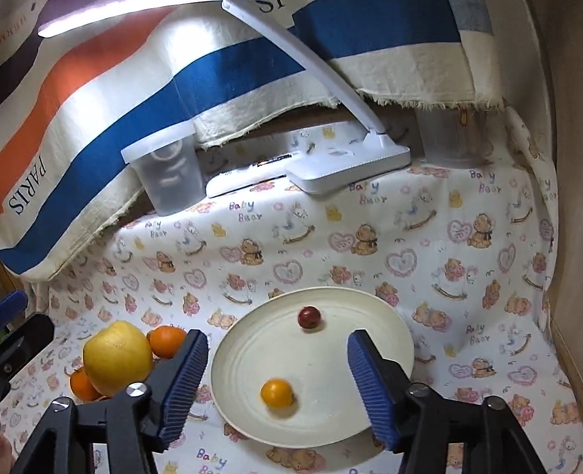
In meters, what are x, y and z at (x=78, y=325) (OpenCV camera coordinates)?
(-0.415, 0.163, 0.407)

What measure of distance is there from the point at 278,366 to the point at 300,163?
21.3 centimetres

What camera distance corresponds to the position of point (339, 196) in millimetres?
273

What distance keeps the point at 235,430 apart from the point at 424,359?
0.20 meters

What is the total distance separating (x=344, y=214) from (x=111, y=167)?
12.13 inches

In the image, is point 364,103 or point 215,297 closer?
point 364,103

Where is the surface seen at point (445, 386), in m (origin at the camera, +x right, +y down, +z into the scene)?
(0.146, 0.134, 0.202)

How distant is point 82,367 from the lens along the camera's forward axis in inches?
9.77

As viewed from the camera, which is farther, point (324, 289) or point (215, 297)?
point (215, 297)

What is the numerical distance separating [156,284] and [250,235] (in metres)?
0.19

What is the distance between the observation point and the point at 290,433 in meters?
0.18

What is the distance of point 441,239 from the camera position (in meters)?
0.26

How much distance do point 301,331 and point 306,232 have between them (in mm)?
108

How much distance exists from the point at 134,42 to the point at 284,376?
0.46m

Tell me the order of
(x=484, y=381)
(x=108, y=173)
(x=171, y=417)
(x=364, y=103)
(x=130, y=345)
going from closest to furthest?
(x=171, y=417), (x=484, y=381), (x=130, y=345), (x=364, y=103), (x=108, y=173)

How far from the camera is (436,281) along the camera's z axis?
26.9cm

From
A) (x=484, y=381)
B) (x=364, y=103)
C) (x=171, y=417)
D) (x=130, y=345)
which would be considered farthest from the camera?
(x=364, y=103)

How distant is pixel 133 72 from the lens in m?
0.30

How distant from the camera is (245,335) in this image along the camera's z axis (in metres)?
0.30

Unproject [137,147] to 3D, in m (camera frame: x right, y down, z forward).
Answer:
(-0.180, -0.110, 0.282)

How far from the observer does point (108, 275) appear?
39.7 centimetres

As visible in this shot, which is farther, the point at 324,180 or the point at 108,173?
the point at 108,173

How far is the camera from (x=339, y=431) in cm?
16.8
